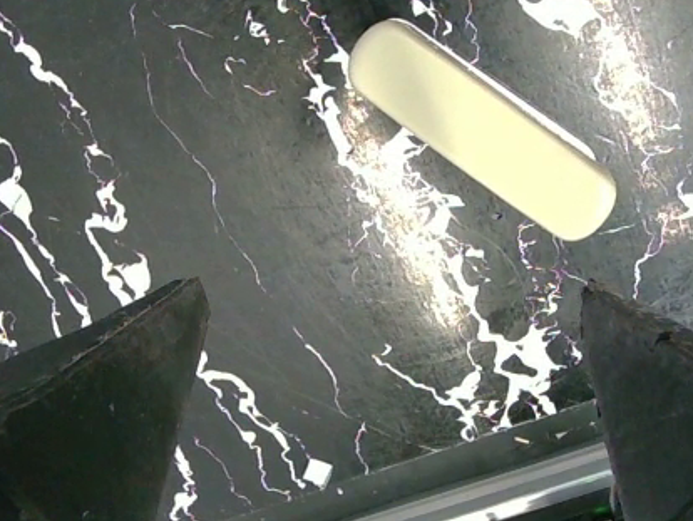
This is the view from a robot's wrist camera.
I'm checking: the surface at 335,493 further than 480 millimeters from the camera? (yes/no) No
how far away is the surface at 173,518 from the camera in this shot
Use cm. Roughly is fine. 37
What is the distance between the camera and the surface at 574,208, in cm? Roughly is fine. 21
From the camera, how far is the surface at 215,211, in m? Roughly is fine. 0.29
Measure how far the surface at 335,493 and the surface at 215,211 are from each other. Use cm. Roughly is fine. 17
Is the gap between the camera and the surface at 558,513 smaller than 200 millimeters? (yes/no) No
